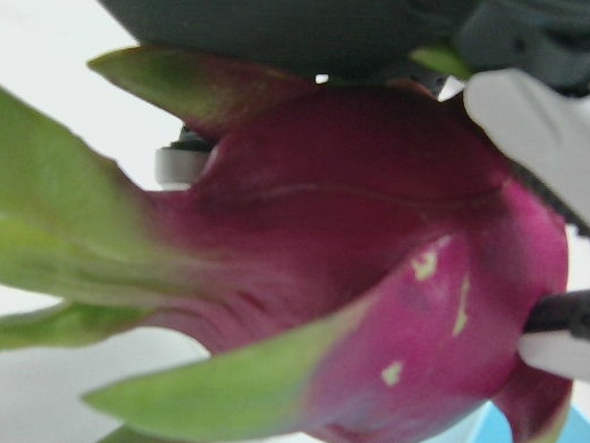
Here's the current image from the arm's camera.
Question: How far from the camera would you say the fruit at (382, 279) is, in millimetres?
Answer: 93 millimetres.

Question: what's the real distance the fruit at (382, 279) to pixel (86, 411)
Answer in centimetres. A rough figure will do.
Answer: 26 centimetres.

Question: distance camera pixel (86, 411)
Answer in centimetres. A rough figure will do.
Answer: 30 centimetres.

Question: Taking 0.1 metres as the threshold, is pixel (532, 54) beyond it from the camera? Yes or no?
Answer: No.

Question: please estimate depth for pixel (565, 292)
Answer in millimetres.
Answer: 119 millimetres.

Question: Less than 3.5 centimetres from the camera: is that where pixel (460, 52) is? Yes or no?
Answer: No.

